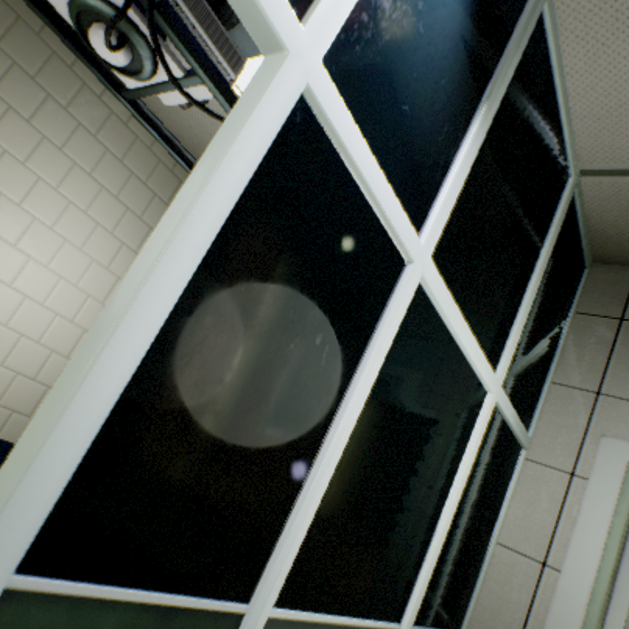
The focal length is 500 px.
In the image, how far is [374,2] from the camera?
1211mm

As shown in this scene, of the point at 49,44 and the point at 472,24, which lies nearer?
the point at 472,24

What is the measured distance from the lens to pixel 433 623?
217 centimetres

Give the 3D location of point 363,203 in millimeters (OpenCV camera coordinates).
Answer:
(129, -283, 1297)

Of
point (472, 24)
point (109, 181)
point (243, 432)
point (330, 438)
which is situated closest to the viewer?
point (243, 432)

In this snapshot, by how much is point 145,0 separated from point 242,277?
1589 mm

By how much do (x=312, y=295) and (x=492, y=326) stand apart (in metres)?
1.20

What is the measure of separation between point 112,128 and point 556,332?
3460 mm

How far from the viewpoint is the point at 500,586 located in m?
2.49

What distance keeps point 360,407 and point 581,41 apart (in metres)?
1.78

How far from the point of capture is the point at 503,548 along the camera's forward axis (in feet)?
8.44

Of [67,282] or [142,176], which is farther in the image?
[142,176]

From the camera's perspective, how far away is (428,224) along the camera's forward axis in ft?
5.02

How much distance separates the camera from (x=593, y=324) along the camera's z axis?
9.69 feet

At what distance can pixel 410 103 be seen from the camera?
4.55ft

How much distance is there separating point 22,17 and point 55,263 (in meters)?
1.58

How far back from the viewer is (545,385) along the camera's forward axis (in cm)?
289

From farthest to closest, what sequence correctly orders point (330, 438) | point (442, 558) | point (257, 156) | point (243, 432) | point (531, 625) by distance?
1. point (531, 625)
2. point (442, 558)
3. point (330, 438)
4. point (243, 432)
5. point (257, 156)

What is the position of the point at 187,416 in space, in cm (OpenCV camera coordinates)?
(-25, 20, 97)

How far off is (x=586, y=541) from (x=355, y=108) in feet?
7.74

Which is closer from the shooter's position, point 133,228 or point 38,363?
point 38,363

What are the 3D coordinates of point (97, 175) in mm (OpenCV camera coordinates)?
(-1625, -1034, 3852)

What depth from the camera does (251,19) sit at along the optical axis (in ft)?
3.17
